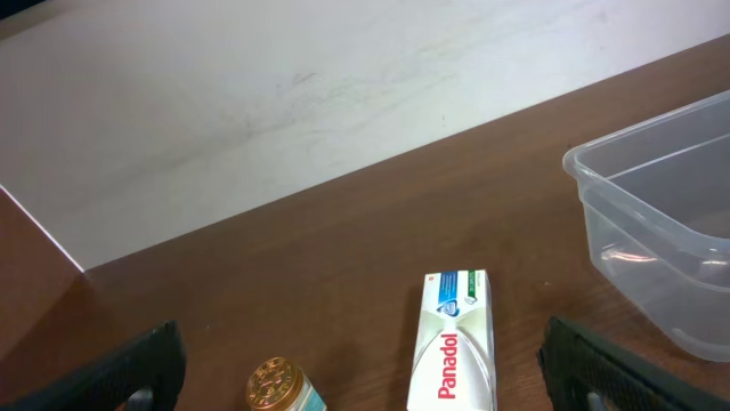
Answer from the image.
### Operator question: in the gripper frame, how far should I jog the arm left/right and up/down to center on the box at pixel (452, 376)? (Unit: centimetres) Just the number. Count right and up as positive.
5.6, -12.7

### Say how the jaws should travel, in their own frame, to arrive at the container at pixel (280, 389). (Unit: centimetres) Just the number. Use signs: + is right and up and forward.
-5.2, -13.1, 8.5

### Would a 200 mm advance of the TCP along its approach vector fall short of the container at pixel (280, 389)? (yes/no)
No.

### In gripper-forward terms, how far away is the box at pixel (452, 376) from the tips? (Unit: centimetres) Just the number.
9.2

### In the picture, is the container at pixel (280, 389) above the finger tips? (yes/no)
No.

